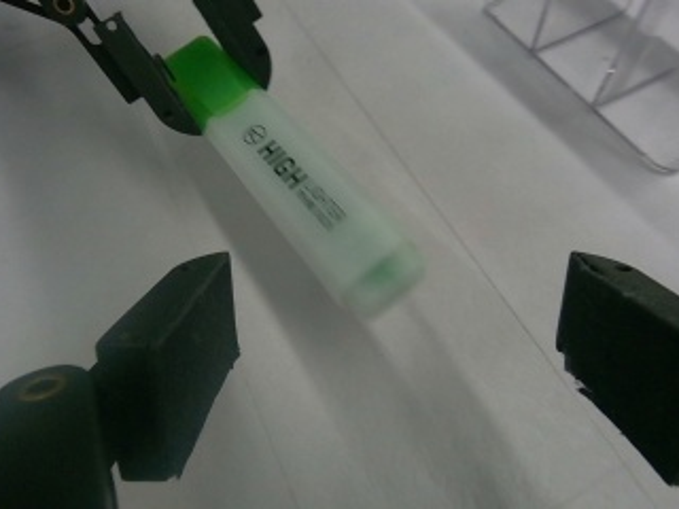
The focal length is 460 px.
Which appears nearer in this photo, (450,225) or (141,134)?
(450,225)

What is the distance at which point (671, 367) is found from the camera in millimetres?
66

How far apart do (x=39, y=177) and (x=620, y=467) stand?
249 millimetres

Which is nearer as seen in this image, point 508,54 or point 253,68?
point 253,68

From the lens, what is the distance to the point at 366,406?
15.0 centimetres

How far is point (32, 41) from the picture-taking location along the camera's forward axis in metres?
0.25

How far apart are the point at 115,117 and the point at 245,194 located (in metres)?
0.08

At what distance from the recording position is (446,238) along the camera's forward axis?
175mm

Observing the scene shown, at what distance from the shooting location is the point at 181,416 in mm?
73

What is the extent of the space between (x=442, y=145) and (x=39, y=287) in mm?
172

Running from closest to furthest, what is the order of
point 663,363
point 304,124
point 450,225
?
point 663,363, point 450,225, point 304,124

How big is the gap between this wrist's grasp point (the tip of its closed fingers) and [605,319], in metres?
0.05

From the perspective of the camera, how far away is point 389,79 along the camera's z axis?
217 mm

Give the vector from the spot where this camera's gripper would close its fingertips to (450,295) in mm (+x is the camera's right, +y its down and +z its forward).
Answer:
(27, 8, 53)

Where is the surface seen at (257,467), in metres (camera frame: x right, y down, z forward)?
(-0.025, 0.067, 0.145)

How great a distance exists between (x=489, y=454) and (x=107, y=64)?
0.549 ft

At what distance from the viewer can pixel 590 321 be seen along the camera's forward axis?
0.08m

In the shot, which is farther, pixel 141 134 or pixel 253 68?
pixel 141 134

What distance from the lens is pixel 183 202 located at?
7.64 inches

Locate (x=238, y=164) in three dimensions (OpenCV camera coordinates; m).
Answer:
(-0.030, -0.027, 0.138)

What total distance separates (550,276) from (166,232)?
0.489ft

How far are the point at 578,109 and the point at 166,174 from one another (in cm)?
18.2

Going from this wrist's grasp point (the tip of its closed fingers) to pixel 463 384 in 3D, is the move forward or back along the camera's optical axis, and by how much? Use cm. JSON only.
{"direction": "forward", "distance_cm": 3.8}

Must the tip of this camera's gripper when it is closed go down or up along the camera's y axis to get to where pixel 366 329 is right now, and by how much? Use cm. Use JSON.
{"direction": "down", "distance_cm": 2.0}

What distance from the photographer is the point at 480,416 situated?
0.477ft

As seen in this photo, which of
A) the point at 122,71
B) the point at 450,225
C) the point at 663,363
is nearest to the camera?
the point at 663,363

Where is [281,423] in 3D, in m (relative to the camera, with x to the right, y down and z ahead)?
(-0.019, 0.055, 0.150)
